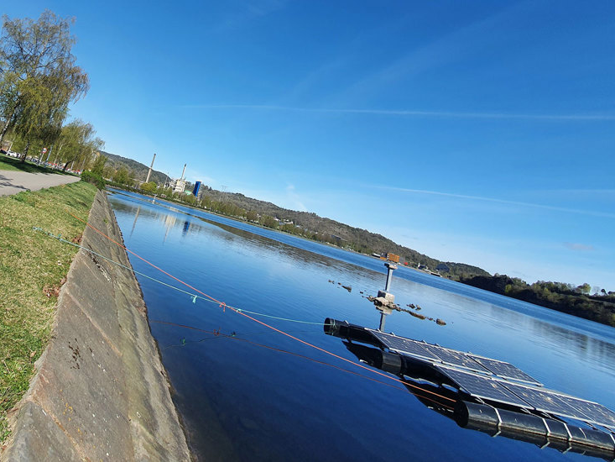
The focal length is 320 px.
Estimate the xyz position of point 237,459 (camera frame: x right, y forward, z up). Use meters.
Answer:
(-1.62, 7.10, -5.16)

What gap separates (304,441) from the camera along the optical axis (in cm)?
870

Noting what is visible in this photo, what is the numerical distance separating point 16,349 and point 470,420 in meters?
15.2

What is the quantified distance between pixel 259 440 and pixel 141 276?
44.5ft

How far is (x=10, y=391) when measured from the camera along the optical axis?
340 cm

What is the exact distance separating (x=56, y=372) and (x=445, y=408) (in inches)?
603

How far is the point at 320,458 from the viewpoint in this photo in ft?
27.3

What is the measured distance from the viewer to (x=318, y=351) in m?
16.4

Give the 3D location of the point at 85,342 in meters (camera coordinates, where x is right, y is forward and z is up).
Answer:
(-4.23, 5.69, -2.10)

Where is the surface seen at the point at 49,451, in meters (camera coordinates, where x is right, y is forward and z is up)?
(-2.74, 3.16, -2.33)

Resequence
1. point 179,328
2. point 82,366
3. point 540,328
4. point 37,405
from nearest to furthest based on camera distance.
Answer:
point 37,405 → point 82,366 → point 179,328 → point 540,328

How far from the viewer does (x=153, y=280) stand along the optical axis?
58.8 ft

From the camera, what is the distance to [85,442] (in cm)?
390

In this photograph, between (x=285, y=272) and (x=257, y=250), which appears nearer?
(x=285, y=272)

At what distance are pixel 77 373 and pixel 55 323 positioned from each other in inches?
39.9

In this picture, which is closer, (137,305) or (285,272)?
(137,305)

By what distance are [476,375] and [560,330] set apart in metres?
72.5

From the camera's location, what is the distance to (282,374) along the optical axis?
12.4m

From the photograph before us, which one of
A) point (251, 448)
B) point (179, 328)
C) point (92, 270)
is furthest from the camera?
point (179, 328)

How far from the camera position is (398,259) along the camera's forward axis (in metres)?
42.8

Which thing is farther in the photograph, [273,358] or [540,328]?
[540,328]

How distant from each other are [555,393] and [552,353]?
85.3 feet

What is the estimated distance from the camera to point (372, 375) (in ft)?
51.7
